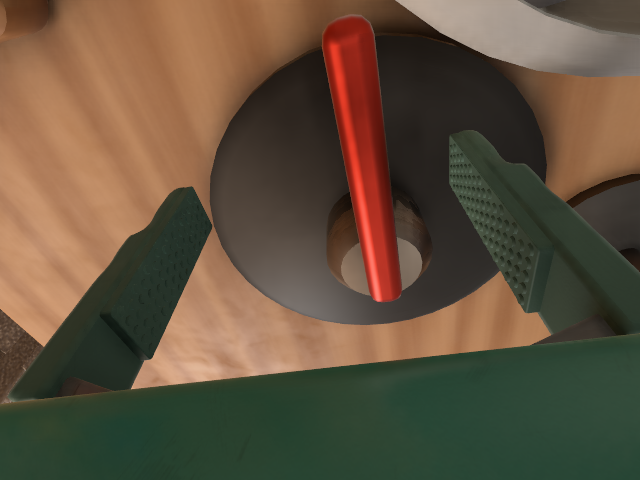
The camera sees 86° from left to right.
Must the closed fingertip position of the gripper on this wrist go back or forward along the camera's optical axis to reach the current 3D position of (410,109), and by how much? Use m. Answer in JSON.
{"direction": "forward", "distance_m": 0.032}

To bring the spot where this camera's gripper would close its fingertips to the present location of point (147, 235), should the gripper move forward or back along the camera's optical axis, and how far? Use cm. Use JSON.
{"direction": "back", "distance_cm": 2.7}

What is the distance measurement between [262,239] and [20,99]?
155mm

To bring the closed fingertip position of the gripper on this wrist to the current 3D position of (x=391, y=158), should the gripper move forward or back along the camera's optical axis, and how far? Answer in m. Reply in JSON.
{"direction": "forward", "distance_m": 0.048}

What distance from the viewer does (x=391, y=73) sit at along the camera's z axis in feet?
0.544

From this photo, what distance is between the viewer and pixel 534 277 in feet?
0.263

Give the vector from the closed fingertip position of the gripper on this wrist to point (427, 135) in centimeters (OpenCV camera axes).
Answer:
(5.7, -3.3, 4.0)

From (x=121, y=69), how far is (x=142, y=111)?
0.022 metres

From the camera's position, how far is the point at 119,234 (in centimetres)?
24.8

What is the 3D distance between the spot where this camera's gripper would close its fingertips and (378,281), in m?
0.051

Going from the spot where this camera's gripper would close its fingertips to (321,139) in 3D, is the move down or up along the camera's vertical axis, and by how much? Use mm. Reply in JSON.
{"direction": "up", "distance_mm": 31}

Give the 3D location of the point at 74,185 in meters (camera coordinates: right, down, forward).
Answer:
(-0.160, -0.035, 0.224)

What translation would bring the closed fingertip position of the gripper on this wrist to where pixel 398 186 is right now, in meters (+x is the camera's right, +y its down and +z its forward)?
(0.046, -0.008, 0.058)

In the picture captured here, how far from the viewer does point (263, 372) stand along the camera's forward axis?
0.351m

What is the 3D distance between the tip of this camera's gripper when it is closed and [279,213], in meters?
0.076

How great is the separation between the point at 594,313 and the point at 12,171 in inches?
11.67

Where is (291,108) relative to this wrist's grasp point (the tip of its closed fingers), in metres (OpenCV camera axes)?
(-0.014, -0.044, 0.032)

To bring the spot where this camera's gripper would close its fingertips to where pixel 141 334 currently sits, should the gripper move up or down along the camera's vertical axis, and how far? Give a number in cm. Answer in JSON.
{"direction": "down", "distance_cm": 5.1}

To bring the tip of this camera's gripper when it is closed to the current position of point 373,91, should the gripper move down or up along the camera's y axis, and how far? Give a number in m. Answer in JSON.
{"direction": "up", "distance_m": 0.024}

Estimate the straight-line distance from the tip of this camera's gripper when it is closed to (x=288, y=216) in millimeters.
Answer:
75
